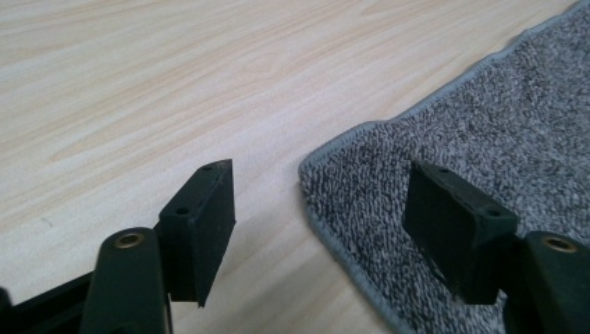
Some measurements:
**Give me the depth of pixel (59, 82).
(A) 6.9cm (B) 14.2cm**
(B)

**How far into the scene is pixel (18, 284), counting from the camera?
(A) 4.9cm (B) 2.3cm (C) 10.5cm**
(C)

**Can you estimate how far pixel (427, 297) is from pixel (59, 82)?
(A) 10.6cm (B) 58.1cm (C) 33.0cm (D) 18.7cm**
(D)

**Would pixel (50, 184) be farther from the viewpoint than pixel (416, 124)?
(A) No (B) Yes**
(A)

**which is nearer, pixel (265, 123) or pixel (427, 297)
(A) pixel (265, 123) (B) pixel (427, 297)**
(B)

**Find the depth of pixel (22, 226).
(A) 11.3cm (B) 16.2cm (C) 7.9cm**
(A)

**How distant is pixel (22, 226) from pixel (416, 124)?
(A) 17.3cm (B) 46.5cm (C) 28.3cm (D) 76.5cm**
(A)

